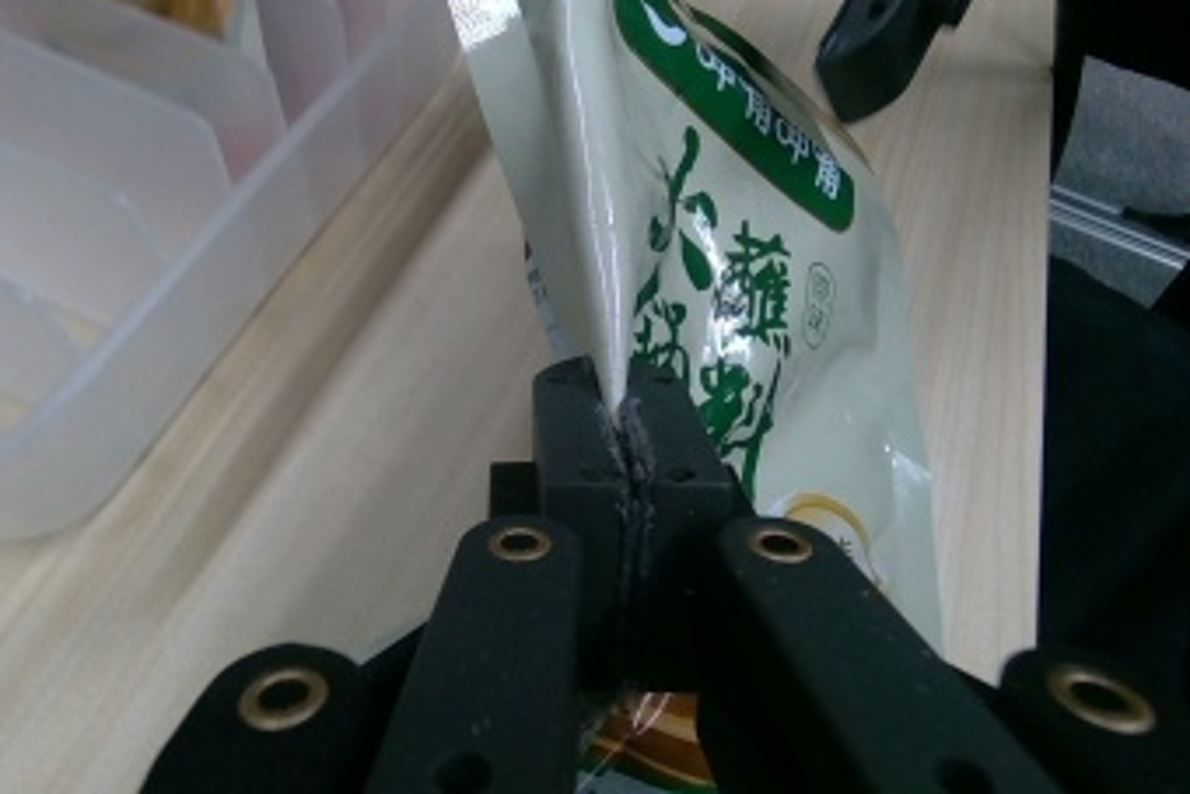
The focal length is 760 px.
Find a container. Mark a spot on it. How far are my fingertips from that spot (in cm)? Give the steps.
Where the fingertips would meet: at (600, 425), depth: about 11.4 cm
Container: at (64, 201), depth: about 17.0 cm
Forward = object depth - fingertip depth = 17.0 - 11.4 = 5.6 cm
Right of the fingertips: about -11.6 cm
Down from the fingertips: about -4.7 cm
Straight-line distance = sqrt(forward^2 + right^2 + down^2) = sqrt(5.6^2 + (-11.6)^2 + (-4.7)^2) = 13.7 cm
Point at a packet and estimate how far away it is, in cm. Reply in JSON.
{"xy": [712, 257], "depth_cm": 11.5}
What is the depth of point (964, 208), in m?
0.270
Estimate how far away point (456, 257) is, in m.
0.232
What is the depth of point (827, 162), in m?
0.138
